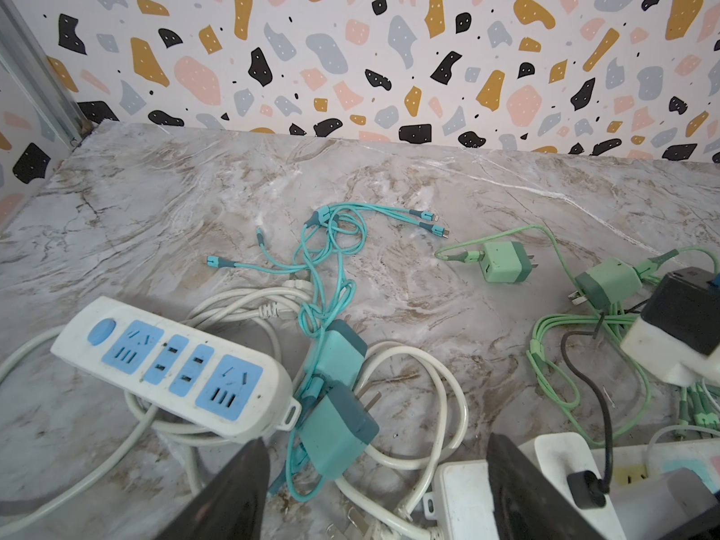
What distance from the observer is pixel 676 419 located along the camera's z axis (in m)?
0.25

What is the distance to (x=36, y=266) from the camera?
0.33 meters

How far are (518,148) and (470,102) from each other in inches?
5.09

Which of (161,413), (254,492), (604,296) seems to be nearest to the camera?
(254,492)

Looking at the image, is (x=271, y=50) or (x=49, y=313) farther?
(x=271, y=50)

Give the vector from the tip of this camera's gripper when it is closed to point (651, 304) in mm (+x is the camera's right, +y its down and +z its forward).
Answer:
(138, -38, 46)

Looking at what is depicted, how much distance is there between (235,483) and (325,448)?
14.0cm

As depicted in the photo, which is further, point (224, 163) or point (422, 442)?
point (224, 163)

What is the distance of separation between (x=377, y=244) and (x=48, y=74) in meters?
0.51

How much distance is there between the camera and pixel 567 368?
0.28 meters

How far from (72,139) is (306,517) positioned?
0.60m

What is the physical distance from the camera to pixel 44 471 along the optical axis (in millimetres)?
221

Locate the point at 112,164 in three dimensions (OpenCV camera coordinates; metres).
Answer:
(-0.327, -0.131, 0.429)

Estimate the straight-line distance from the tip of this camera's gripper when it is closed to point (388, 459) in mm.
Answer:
151

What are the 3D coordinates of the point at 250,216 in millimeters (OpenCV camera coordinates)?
(-132, -60, 383)

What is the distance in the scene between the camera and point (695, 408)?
25.0 cm

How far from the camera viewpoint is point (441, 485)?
0.644 ft

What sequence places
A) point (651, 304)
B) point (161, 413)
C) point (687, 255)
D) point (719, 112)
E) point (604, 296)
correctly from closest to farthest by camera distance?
point (651, 304) → point (161, 413) → point (604, 296) → point (687, 255) → point (719, 112)

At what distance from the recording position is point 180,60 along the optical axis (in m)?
0.45

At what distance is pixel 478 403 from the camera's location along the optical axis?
0.842ft

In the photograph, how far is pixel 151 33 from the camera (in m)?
0.43

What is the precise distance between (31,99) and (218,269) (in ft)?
1.23

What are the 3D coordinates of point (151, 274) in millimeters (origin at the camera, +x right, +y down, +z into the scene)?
(-213, 5, 325)

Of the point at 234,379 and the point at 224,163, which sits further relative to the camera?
the point at 224,163

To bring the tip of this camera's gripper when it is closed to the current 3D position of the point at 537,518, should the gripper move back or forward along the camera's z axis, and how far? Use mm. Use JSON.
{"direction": "back", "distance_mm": 33}

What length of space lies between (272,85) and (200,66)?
0.10 meters

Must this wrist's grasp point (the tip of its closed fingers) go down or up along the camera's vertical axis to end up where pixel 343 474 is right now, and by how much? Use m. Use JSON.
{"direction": "down", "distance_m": 0.090}
